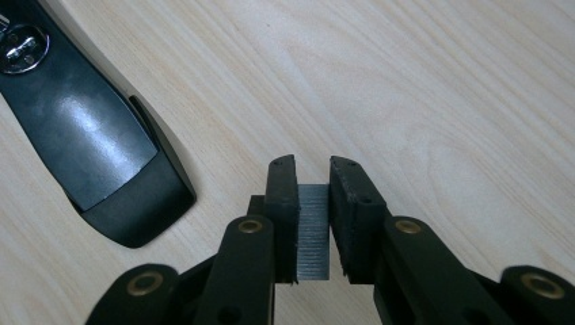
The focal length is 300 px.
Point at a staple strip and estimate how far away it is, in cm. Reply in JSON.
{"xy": [312, 234], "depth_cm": 9.0}
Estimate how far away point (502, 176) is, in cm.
14.3
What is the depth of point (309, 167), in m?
0.145
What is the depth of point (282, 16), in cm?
15.6
